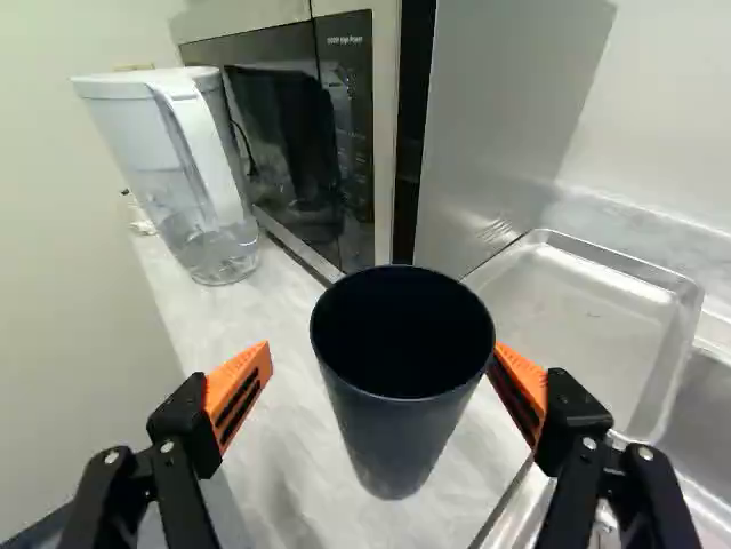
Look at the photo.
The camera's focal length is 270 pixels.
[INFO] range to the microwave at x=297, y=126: 0.269 metres
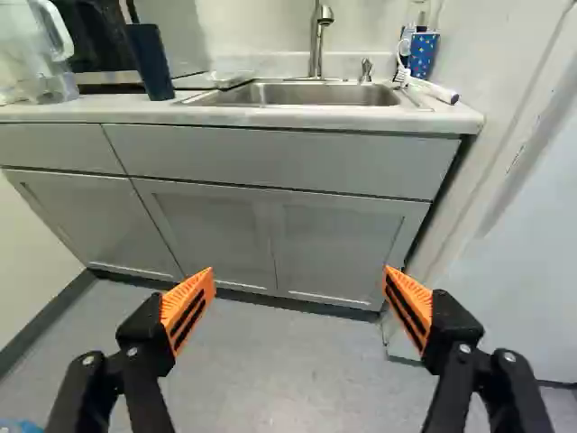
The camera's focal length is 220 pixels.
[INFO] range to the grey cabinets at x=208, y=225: 0.764 metres
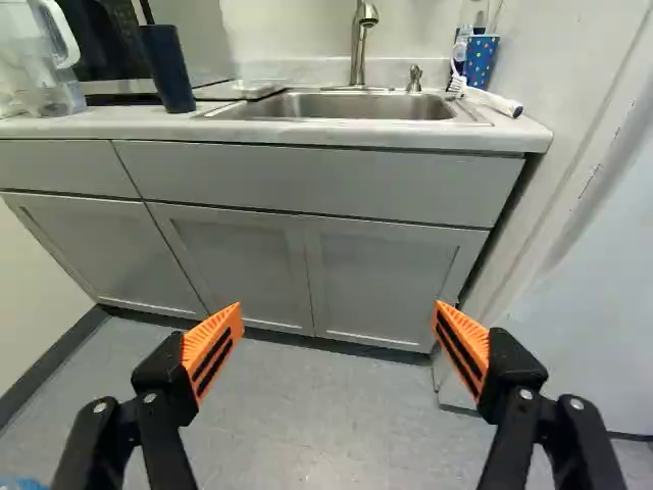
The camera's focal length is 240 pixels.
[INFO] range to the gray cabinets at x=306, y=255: 0.698 metres
